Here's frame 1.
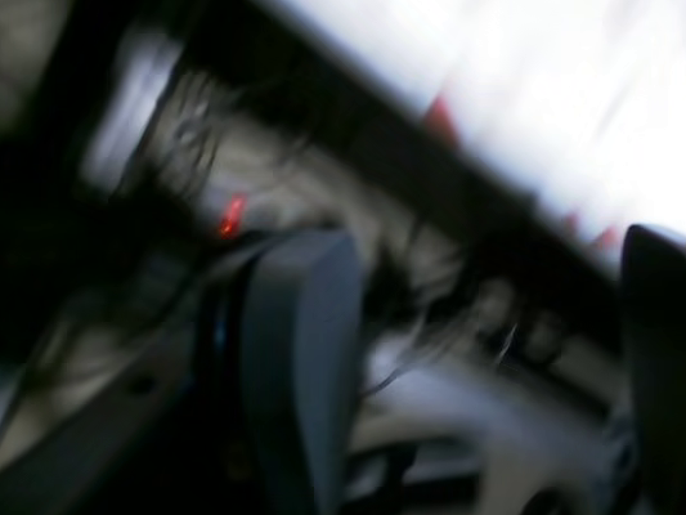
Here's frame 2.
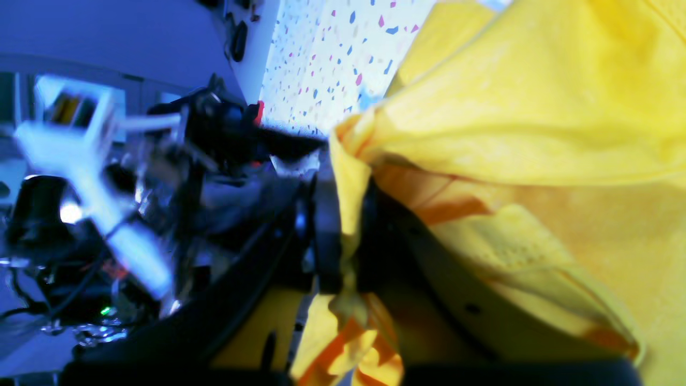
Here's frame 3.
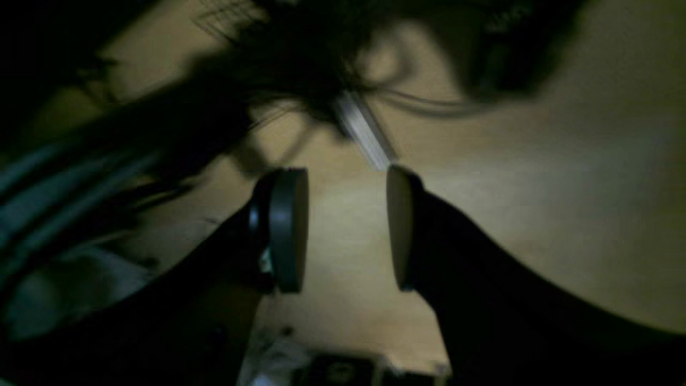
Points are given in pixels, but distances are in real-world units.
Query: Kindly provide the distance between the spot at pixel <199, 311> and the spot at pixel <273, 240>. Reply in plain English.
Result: Measured in 3D, the distance from the spot at pixel <199, 311> to the spot at pixel <273, 240> is 1.1 inches.
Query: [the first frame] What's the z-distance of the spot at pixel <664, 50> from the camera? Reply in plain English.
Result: From the lens, the spot at pixel <664, 50> is about 7.9 inches away.
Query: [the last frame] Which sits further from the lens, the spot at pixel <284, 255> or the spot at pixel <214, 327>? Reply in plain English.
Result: Comparing the spot at pixel <284, 255> and the spot at pixel <214, 327>, the more distant object is the spot at pixel <284, 255>.
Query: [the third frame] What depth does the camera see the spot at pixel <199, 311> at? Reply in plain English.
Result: The spot at pixel <199, 311> has a depth from the camera of 2.3 inches.
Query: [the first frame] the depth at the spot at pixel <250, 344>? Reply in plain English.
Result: The estimated depth of the spot at pixel <250, 344> from the camera is 3.3 inches.
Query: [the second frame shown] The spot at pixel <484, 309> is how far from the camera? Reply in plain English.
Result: The spot at pixel <484, 309> appears at a camera distance of 2.1 inches.
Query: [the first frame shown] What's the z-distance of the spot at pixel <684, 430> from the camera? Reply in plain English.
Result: Relative to the camera, the spot at pixel <684, 430> sits at a depth of 3.3 inches.
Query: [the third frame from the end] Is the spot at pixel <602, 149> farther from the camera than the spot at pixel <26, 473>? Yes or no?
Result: Yes.
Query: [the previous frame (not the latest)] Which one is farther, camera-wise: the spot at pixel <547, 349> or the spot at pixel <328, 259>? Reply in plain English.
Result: Of the spot at pixel <547, 349> and the spot at pixel <328, 259>, the more remote from the camera is the spot at pixel <328, 259>.
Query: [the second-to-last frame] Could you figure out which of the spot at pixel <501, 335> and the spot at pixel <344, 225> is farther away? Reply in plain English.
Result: Of the two, the spot at pixel <501, 335> and the spot at pixel <344, 225>, the farther is the spot at pixel <344, 225>.
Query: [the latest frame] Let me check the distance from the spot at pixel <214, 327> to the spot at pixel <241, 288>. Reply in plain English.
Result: Taking depth into account, the spot at pixel <214, 327> and the spot at pixel <241, 288> are 0.5 inches apart.
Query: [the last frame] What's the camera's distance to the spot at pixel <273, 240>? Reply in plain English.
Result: The estimated depth of the spot at pixel <273, 240> from the camera is 3.3 inches.
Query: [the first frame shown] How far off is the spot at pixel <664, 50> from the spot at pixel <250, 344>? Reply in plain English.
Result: The real-world distance between the spot at pixel <250, 344> and the spot at pixel <664, 50> is approximately 6.8 inches.
